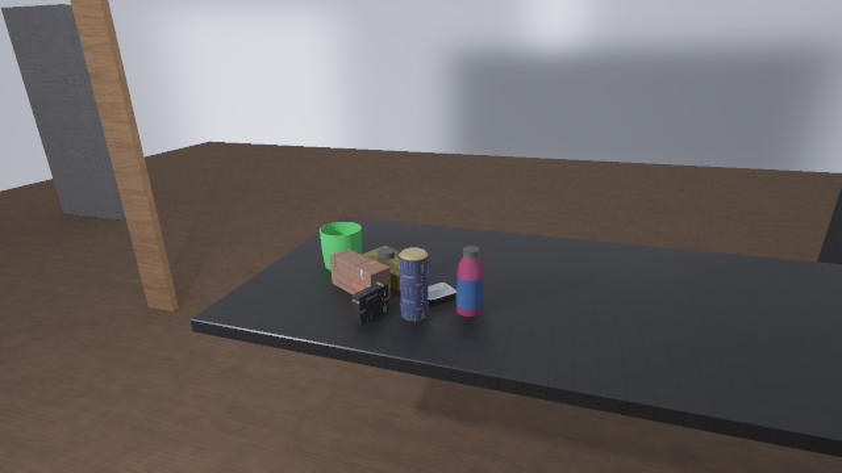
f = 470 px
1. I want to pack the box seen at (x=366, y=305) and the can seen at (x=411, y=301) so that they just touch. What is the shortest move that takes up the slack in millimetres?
29
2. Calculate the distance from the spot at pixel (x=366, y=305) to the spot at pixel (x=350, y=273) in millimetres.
119
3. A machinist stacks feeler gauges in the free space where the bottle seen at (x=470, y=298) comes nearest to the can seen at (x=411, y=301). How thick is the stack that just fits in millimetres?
57
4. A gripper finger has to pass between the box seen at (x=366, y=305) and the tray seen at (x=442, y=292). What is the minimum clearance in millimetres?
73
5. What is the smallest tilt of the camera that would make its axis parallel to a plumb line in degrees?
69
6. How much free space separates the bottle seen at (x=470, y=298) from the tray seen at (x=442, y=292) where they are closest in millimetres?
22
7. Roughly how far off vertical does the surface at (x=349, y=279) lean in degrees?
0
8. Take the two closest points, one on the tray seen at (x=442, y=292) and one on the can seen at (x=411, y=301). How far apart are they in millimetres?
17
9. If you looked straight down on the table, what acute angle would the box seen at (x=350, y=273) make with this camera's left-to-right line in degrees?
46
